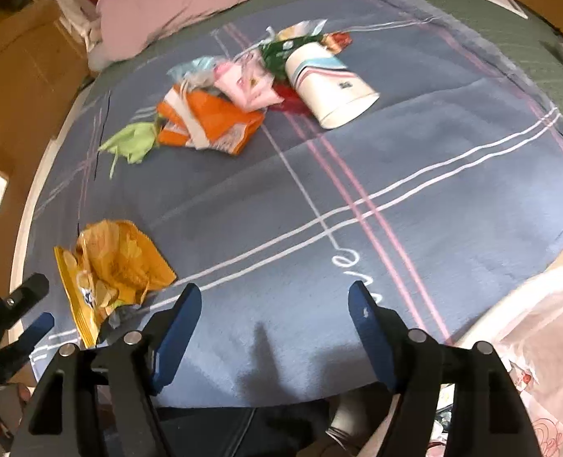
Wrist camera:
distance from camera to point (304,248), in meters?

0.203 m

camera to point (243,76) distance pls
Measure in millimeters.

230 mm

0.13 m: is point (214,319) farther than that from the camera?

yep

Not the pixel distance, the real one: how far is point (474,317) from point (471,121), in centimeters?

21.3 cm

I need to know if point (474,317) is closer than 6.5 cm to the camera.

nope

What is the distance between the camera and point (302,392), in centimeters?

16.2 cm

